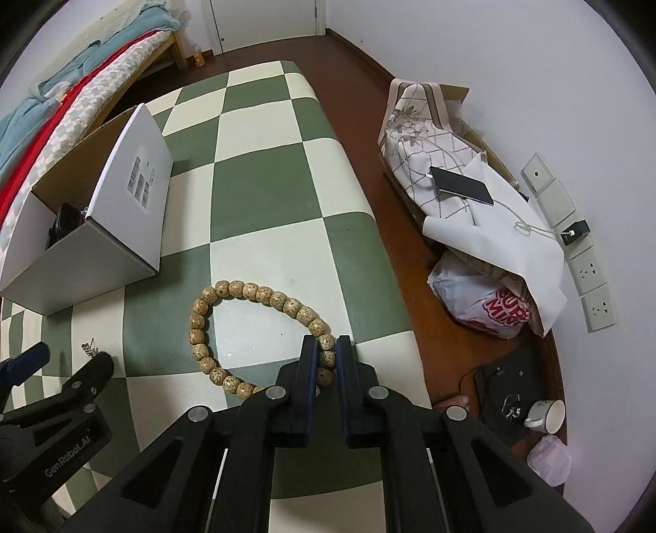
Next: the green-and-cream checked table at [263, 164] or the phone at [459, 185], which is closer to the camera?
The green-and-cream checked table

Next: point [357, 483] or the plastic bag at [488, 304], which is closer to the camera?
Point [357, 483]

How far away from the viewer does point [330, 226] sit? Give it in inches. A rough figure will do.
6 inches

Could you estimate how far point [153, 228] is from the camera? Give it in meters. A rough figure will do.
0.14 meters

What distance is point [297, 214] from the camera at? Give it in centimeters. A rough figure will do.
16 centimeters

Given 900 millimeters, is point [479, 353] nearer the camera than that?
Yes

